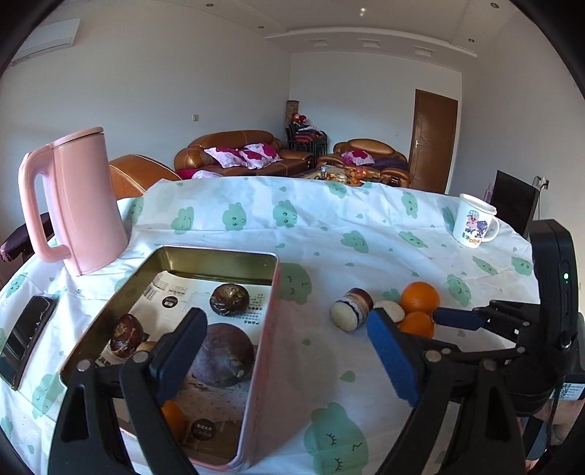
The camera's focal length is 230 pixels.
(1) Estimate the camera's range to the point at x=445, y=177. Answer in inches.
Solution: 134.8 in
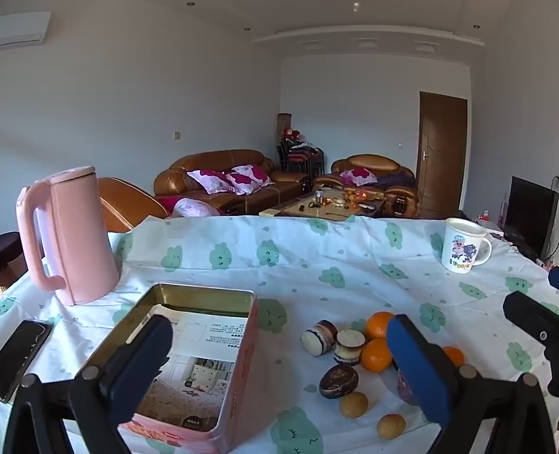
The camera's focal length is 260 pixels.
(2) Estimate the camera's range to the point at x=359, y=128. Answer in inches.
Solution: 165.1 in
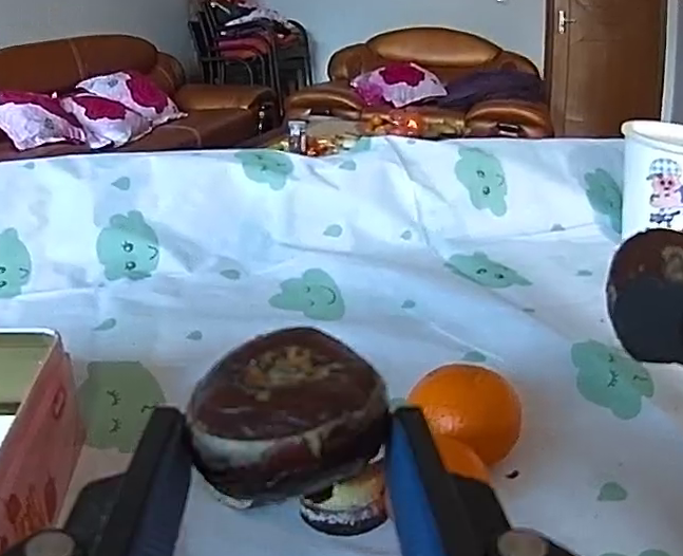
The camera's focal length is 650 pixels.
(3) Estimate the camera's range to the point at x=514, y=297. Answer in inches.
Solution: 15.5 in
